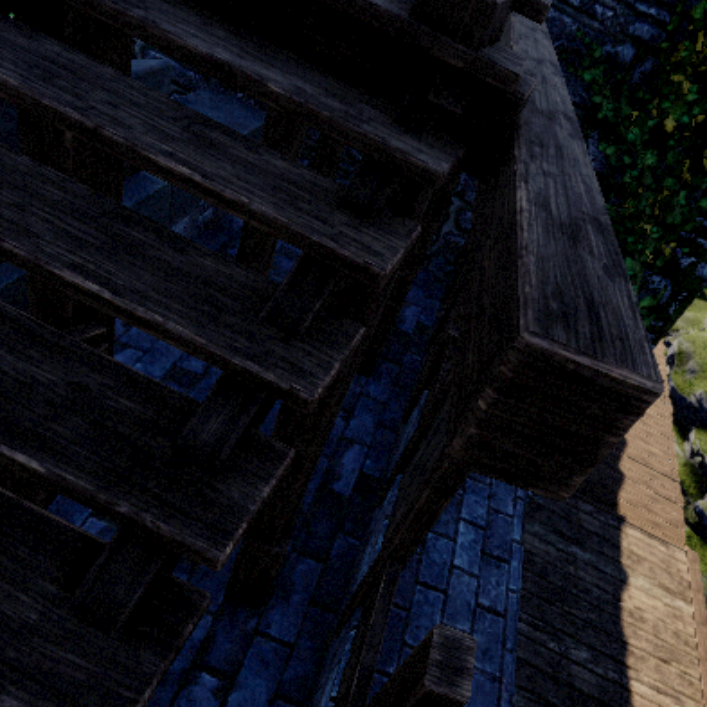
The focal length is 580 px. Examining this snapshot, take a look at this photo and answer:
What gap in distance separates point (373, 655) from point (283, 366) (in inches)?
71.8

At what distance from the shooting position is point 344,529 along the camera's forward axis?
485 centimetres

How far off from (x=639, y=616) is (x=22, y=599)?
9436 mm

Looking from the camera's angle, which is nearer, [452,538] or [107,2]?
[107,2]

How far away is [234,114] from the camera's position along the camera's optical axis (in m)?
7.41

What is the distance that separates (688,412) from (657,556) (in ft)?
37.6

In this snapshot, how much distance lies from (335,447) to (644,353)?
4551mm

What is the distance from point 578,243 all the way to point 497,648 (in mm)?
2888

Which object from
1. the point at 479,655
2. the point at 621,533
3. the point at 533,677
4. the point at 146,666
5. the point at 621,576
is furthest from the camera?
the point at 621,533

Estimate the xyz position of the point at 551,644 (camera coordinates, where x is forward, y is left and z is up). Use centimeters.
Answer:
(774, -277, -401)

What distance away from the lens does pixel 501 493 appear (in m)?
4.20

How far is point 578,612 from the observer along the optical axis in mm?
8204

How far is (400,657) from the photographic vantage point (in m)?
3.19

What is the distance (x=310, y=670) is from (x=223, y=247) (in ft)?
15.7

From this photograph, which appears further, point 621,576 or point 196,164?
point 621,576

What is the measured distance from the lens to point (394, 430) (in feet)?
19.0

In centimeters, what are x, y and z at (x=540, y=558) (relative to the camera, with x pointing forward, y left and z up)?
(872, -295, -318)

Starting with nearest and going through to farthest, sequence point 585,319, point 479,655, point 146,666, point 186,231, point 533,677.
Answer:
point 585,319 → point 146,666 → point 479,655 → point 186,231 → point 533,677

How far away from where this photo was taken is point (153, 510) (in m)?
1.31

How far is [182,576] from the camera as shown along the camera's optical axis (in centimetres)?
427

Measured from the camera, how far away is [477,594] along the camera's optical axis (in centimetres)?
357

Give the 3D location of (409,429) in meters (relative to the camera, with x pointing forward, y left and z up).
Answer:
(4.74, -0.49, -0.62)

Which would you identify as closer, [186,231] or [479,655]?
[479,655]
